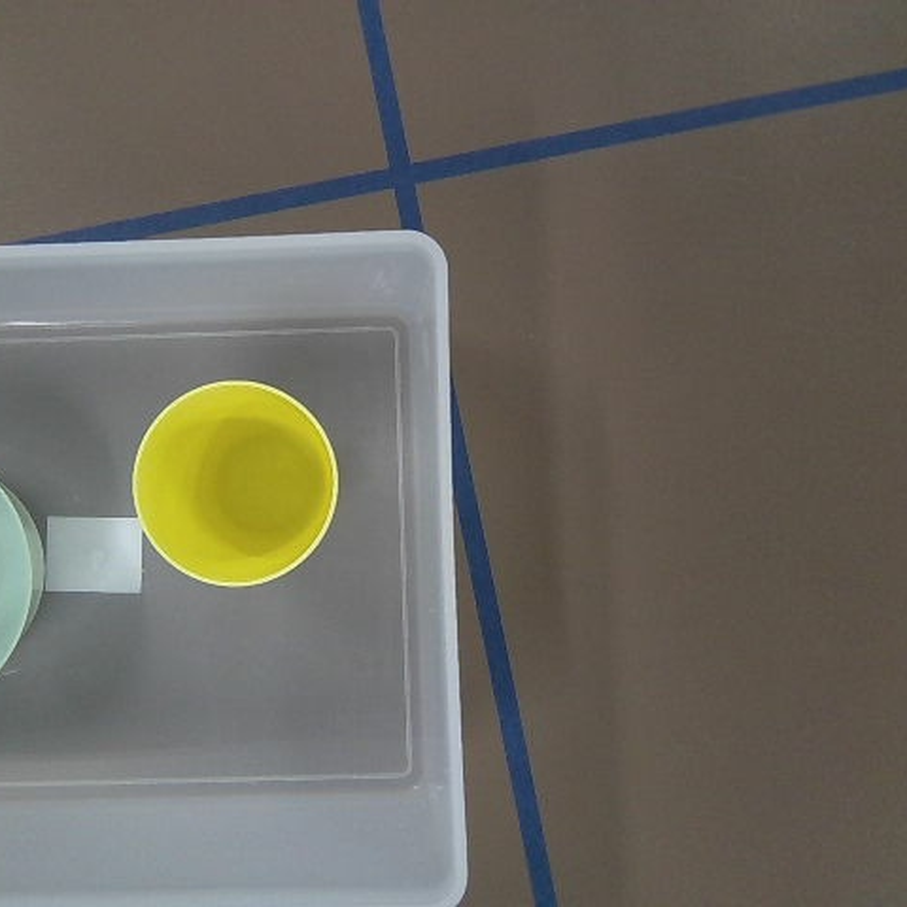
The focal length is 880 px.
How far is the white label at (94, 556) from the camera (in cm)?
40.4
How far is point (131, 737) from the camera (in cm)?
40.4
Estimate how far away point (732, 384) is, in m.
0.405
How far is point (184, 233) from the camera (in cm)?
41.5
